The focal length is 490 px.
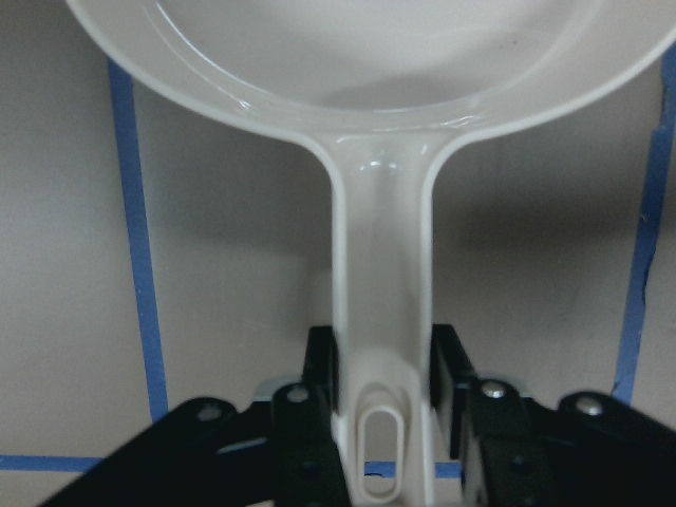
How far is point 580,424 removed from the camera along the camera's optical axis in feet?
0.331

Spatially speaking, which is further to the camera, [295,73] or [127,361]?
[127,361]

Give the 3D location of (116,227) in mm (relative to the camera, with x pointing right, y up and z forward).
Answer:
(-107, 12, 231)

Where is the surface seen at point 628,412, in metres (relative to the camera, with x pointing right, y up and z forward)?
(0.060, -0.033, 0.102)

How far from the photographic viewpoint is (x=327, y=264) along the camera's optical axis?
0.230 metres

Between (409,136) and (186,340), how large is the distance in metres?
0.151

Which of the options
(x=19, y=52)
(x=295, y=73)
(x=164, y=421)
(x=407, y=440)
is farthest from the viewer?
(x=19, y=52)

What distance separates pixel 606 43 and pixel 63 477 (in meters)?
0.321

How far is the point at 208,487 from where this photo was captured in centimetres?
9.5

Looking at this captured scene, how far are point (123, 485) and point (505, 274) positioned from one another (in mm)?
187

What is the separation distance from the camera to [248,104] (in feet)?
0.561

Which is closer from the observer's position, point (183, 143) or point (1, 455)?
point (183, 143)

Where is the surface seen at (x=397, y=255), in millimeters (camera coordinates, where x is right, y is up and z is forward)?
(18, -1, 156)

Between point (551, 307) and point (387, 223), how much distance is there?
11.9 centimetres

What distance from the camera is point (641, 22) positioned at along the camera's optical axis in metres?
0.154

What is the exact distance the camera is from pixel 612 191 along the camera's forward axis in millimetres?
222

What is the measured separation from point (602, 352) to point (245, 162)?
19.2 cm

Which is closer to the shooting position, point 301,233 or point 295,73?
point 295,73

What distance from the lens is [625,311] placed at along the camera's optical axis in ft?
0.766

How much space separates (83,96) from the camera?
22.1 cm

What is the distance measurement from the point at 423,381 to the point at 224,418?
70 mm

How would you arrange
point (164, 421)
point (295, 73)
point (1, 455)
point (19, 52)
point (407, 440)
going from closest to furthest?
point (164, 421) < point (407, 440) < point (295, 73) < point (19, 52) < point (1, 455)

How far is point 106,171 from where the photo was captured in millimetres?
227
